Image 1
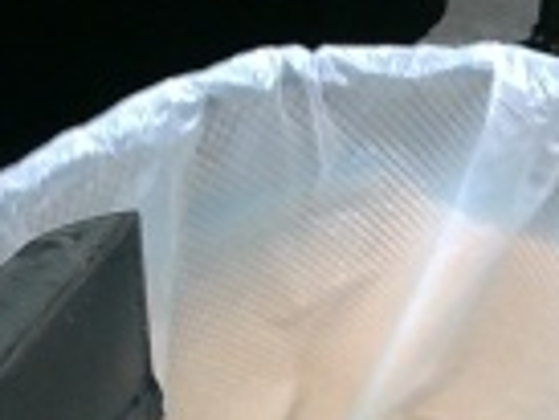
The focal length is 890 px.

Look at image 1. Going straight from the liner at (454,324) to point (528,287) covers 0.03m.
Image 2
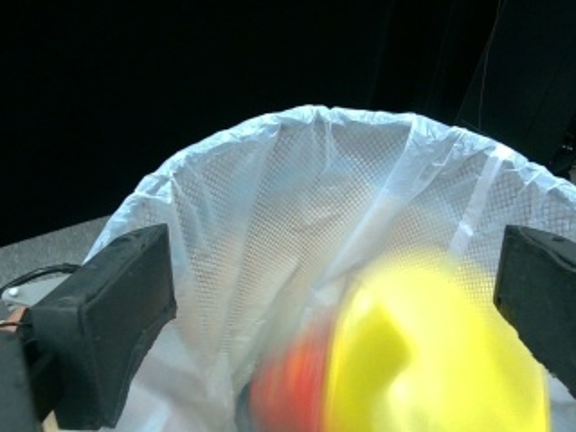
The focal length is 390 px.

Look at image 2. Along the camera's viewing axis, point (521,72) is 1.46m out.
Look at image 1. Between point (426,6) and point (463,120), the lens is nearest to point (463,120).
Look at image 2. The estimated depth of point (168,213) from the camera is 0.20m.
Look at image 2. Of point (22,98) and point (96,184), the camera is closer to point (22,98).
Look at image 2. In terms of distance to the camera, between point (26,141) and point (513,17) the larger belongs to point (513,17).
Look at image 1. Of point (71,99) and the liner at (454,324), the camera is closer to the liner at (454,324).
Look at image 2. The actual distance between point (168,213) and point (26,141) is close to 1.09m.
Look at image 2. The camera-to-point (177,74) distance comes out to 1.11m.
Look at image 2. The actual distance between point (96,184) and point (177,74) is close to 0.43m.
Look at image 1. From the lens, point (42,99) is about 1.28m away.
